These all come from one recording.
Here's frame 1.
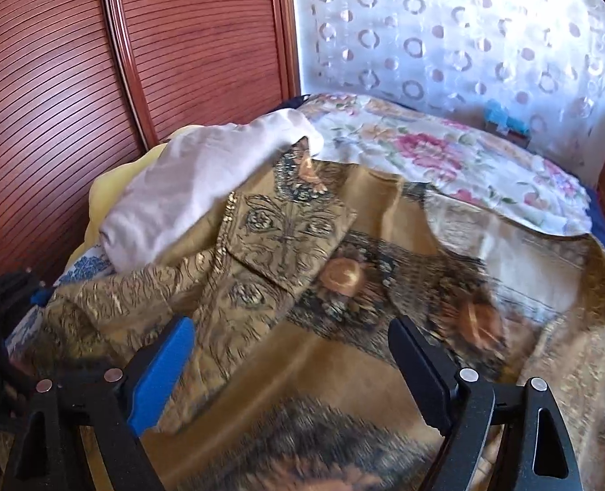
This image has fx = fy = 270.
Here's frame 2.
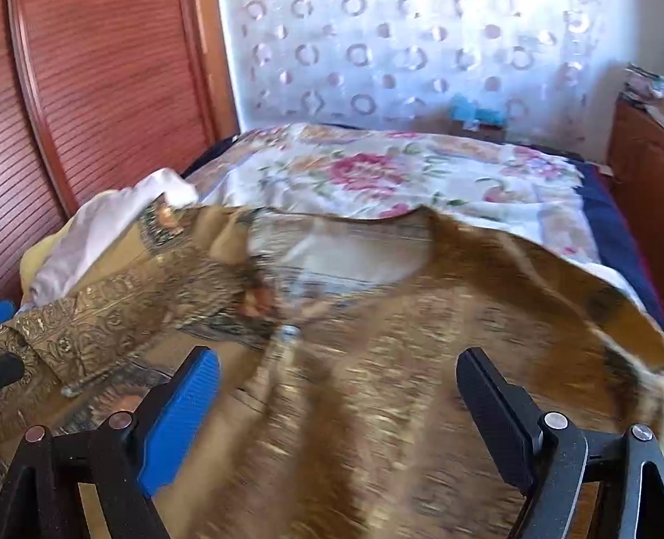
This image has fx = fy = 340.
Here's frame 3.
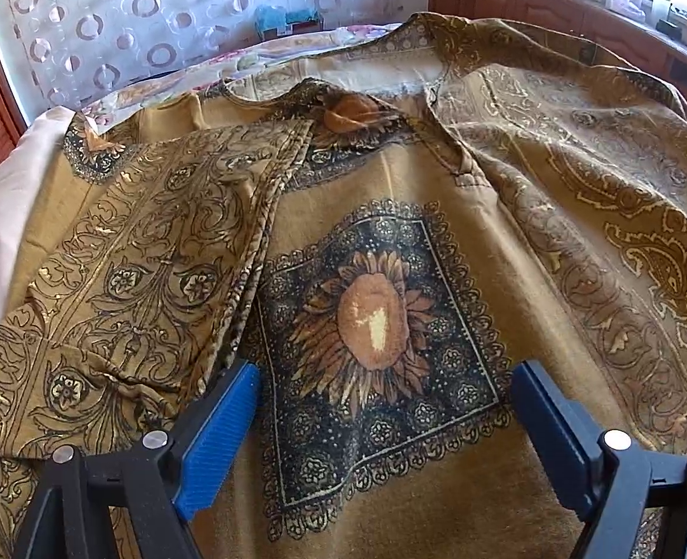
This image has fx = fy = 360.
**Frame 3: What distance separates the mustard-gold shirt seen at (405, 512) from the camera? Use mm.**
~89 millimetres

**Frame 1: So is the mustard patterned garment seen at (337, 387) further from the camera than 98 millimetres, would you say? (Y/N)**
Y

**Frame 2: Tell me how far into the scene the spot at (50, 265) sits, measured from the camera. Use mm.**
~316 millimetres

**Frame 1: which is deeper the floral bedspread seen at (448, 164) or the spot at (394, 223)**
the floral bedspread seen at (448, 164)

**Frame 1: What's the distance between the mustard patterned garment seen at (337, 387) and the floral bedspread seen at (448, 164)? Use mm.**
~885 millimetres

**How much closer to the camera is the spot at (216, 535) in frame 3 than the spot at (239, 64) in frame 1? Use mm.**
774 millimetres

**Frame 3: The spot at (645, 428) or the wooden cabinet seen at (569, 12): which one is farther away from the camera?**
the wooden cabinet seen at (569, 12)

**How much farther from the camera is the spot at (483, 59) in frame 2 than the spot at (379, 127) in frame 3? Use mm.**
1263 millimetres

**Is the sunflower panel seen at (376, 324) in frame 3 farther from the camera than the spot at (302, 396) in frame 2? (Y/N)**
N

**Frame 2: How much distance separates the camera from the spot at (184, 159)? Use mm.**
~1157 millimetres

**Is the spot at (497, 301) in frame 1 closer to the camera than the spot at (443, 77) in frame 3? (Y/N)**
Y

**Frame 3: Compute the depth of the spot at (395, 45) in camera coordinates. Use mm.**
~279 millimetres

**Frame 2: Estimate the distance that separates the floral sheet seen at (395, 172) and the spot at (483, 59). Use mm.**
~1103 millimetres

